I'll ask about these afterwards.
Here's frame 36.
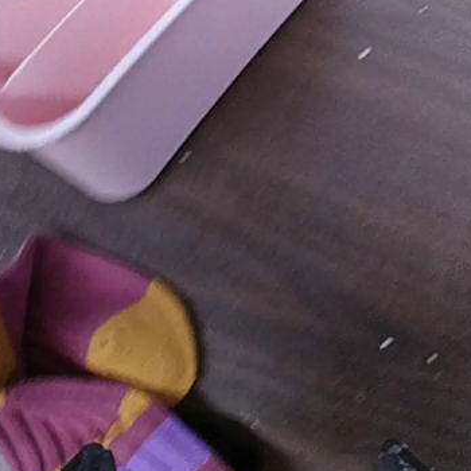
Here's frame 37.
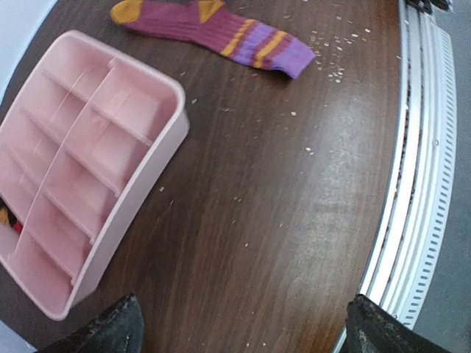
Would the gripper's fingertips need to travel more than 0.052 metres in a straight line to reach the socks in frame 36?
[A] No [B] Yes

B

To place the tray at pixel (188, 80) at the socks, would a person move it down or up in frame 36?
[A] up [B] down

B

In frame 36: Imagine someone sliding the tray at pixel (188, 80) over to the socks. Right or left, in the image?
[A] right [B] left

B

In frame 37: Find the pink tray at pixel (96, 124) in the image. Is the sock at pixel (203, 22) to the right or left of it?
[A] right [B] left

A

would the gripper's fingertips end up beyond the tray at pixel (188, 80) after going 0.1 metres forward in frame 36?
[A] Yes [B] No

B

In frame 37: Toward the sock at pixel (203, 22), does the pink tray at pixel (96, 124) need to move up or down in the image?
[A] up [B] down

A

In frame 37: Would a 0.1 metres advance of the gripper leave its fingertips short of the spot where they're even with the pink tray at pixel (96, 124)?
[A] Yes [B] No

A

